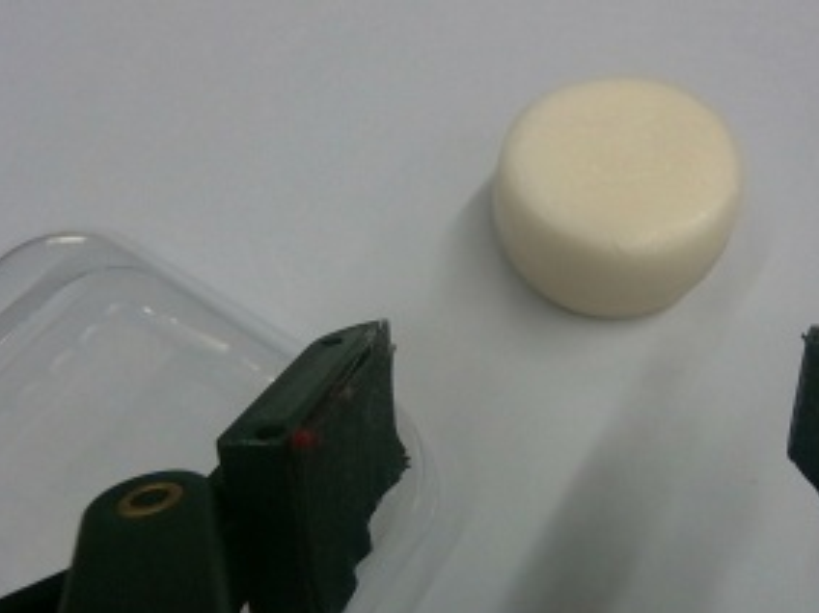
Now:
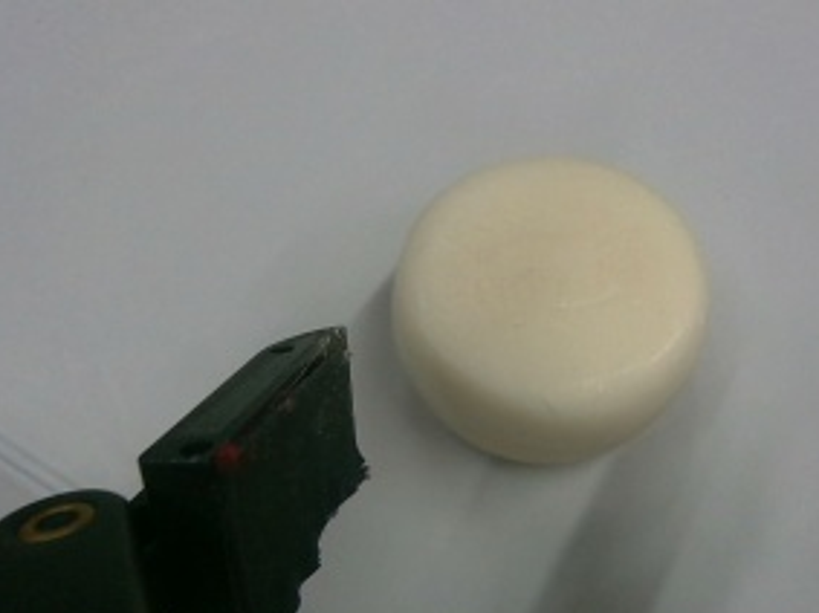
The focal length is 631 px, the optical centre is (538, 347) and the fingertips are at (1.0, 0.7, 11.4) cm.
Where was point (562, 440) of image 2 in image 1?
[625, 282]
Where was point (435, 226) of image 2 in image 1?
[530, 124]
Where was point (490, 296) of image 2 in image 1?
[572, 171]
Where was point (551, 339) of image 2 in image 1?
[619, 202]
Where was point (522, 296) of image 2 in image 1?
[596, 172]
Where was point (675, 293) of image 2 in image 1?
[718, 171]
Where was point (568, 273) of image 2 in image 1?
[632, 156]
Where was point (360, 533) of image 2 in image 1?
[456, 375]
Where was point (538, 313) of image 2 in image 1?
[609, 184]
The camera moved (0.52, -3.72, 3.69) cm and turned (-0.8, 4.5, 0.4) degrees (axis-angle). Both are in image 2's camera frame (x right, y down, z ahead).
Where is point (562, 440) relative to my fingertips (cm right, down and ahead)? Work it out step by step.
Match in image 1: (625, 282)
Lens distortion: small
With the camera's turn undone = (625, 282) rotated by (0.8, -4.5, -0.4) degrees = (575, 273)
Disparity in y = 273 - 440 = -167 px
Pixels from centre = 273 - 347 = -74 px
Depth = (focal length * move down - pixels from centre * move ahead) / disparity = (631 * (-3.72) - (-74) * 3.69) / (-167) = (-2347.32 - (-273.06)) / (-167) = -2074.26 / (-167) = 12.4 cm
Right of the camera = (x - centre x) * depth / focal length = (562 - 538) * 12.4 / 631 = 0.5 cm
Down from the camera = (y - centre y) * depth / focal length = (440 - 347) * 12.4 / 631 = 1.8 cm
From the fingertips = (right, down, depth) - fingertips = (0.5, 1.8, 12.4) - (1.0, 0.7, 11.4) = (-0.5, 1.1, 1.0) cm
Is that point where the fingertips would close? maybe
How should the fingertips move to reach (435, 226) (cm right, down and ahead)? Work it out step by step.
Match in image 1: (530, 124)
Lens distortion: small
With the camera's turn undone = (530, 124) rotated by (0.8, -4.5, -0.4) degrees = (479, 113)
Disparity in y = 113 - 226 = -113 px
Pixels from centre = 113 - 347 = -234 px
Depth = (focal length * move down - pixels from centre * move ahead) / disparity = (631 * (-3.72) - (-234) * 3.69) / (-113) = (-2347.32 - (-863.46)) / (-113) = -1483.86 / (-113) = 13.1 cm
Right of the camera = (x - centre x) * depth / focal length = (435 - 538) * 13.1 / 631 = -2.1 cm
Down from the camera = (y - centre y) * depth / focal length = (226 - 347) * 13.1 / 631 = -2.5 cm
From the fingertips = (right, down, depth) - fingertips = (-2.1, -2.5, 13.1) - (1.0, 0.7, 11.4) = (-3.1, -3.2, 1.7) cm
Is that point where the fingertips would close? no
